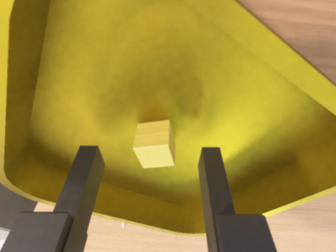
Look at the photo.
[request] Of the spot at (119, 44) and the cube at (155, 144), is the latter farther from the camera? (yes/no)
[reply] yes
[request] Compare the spot at (148, 202) with the spot at (160, 102): which one is closer to the camera?
[reply] the spot at (160, 102)
[request] Tell me the distance from the viewpoint to the tray at (151, 72).
[reply] 10.2 centimeters
[request] I want to know how far the spot at (51, 173) is from the camera.
[reply] 16.6 centimeters
[request] How far would I have to move to get from the cube at (155, 144) to the tray at (151, 72) in a straight line?
[reply] 4.0 centimeters
